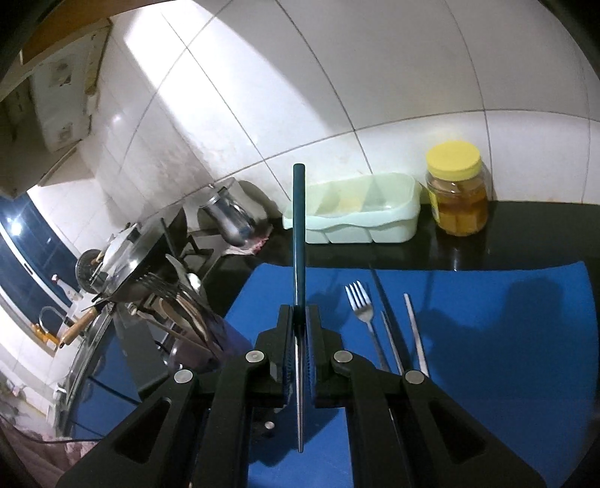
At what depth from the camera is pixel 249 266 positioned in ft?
1.572

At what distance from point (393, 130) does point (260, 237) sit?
35.1cm

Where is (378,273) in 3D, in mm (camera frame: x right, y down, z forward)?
(106, 30, 301)

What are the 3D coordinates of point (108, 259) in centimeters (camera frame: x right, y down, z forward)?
(-76.5, 3.4, 68.1)

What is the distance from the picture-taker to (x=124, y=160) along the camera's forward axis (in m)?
0.713

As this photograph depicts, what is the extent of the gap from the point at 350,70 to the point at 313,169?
0.649 feet

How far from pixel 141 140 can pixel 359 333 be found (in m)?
0.807

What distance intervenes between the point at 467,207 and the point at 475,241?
0.055 metres

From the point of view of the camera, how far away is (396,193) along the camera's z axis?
29.2 cm

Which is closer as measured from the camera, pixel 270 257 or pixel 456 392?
pixel 456 392

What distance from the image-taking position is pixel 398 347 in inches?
8.56

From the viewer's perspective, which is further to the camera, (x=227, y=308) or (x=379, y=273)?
(x=227, y=308)

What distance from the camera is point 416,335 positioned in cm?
21.3

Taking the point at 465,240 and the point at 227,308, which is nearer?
the point at 465,240

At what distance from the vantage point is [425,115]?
23.6 cm

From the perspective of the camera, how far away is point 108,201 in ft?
3.973

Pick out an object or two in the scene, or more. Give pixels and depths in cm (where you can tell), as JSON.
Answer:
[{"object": "utensil glass", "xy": [214, 340]}, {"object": "teal-handled chopstick", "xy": [299, 240], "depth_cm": 13.2}]

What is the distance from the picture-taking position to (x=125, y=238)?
2.366 ft
